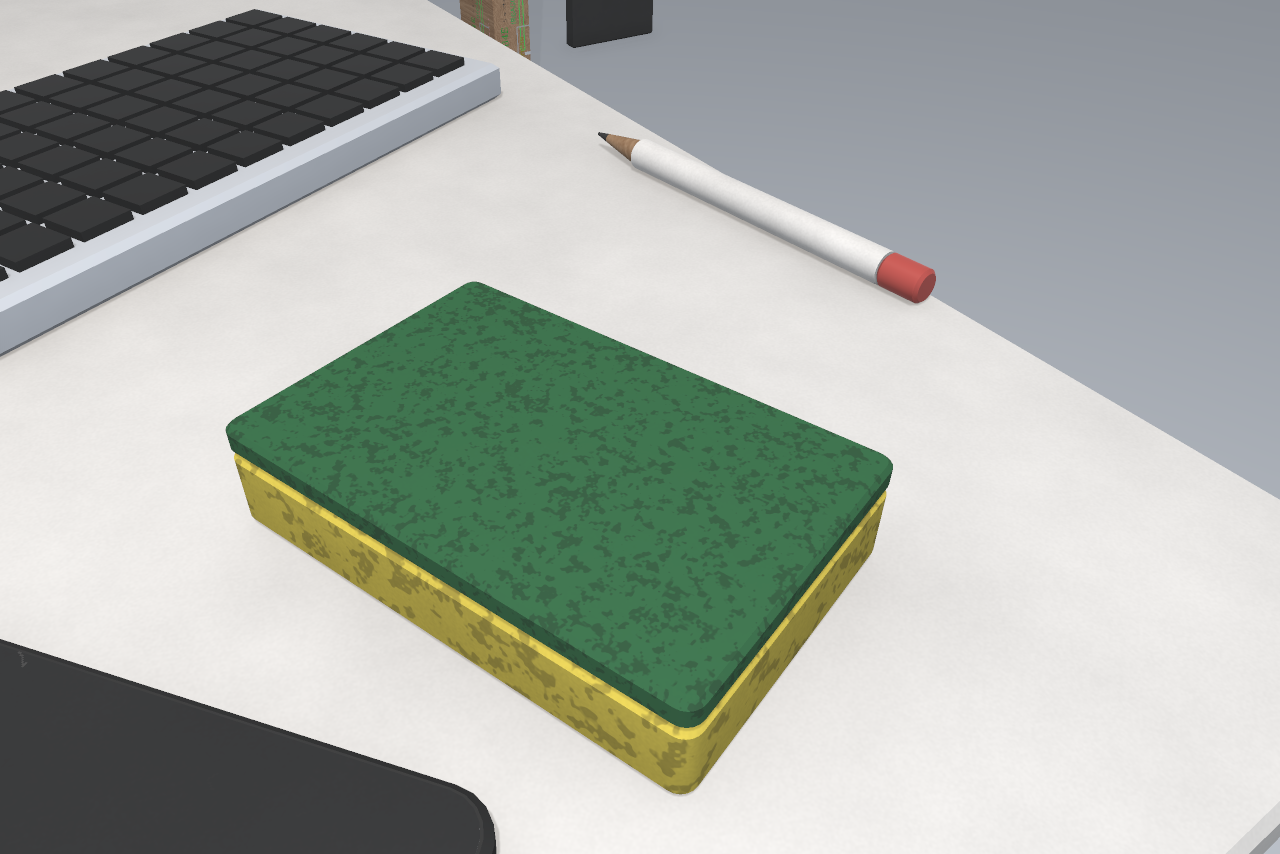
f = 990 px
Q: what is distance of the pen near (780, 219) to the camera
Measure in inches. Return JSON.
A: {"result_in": 11.9}
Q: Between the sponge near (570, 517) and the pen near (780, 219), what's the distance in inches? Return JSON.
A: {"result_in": 6.3}
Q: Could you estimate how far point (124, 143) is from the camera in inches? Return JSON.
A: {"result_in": 12.2}
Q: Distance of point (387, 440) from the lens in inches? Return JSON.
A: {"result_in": 7.4}
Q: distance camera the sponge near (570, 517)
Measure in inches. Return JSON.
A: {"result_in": 6.8}
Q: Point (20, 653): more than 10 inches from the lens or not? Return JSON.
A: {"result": false}
